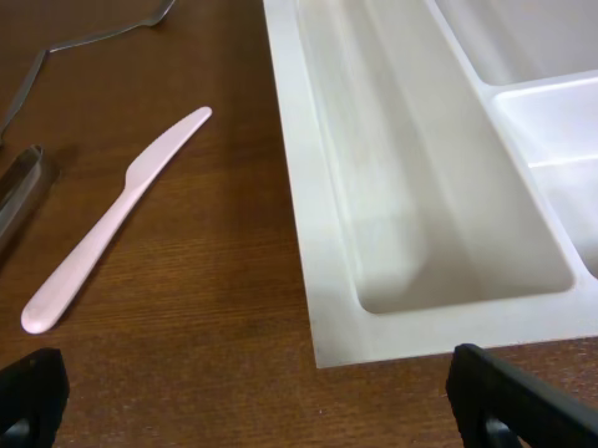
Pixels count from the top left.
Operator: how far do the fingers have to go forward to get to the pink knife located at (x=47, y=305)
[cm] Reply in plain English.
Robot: In the pointing direction, the distance still to close between the jaws and the pink knife located at (x=47, y=305) is 10.4 cm.
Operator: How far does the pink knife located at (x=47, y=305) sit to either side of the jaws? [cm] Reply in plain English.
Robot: To line the gripper up with the pink knife located at (x=47, y=305), it needs to move 11.4 cm to the left.
